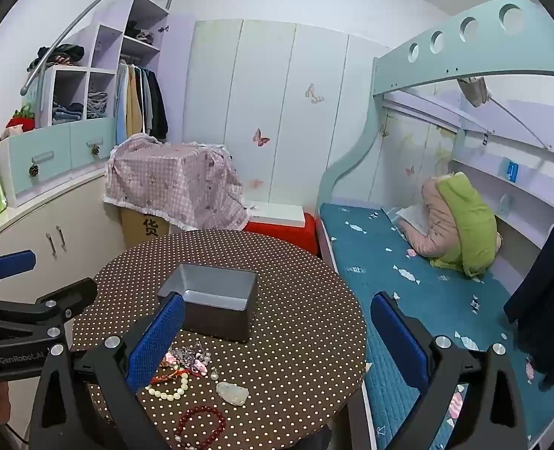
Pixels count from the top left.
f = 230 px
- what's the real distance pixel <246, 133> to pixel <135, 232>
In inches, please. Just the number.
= 40.8
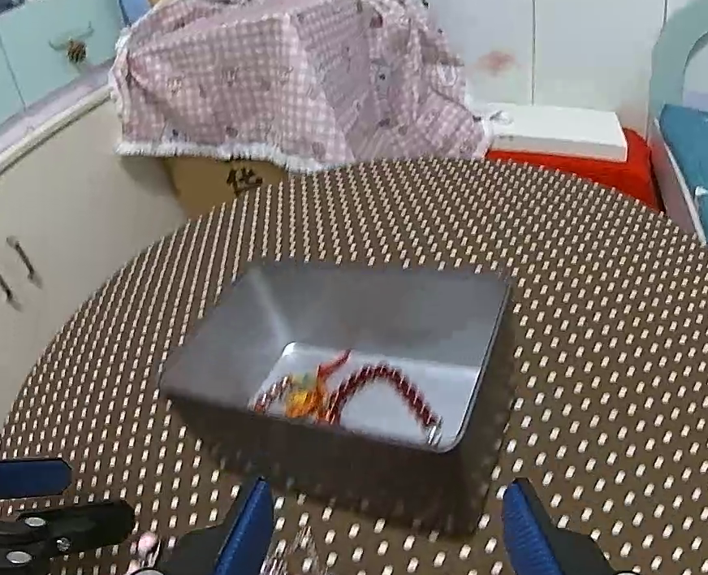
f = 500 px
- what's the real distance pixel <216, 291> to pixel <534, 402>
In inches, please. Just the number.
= 9.8
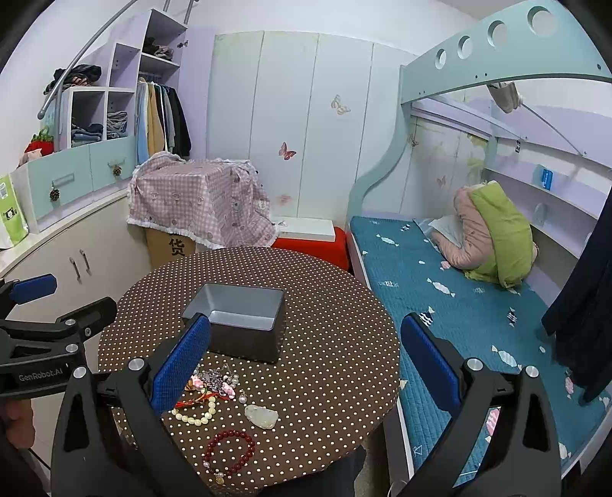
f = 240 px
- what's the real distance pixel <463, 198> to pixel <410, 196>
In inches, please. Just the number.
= 20.4
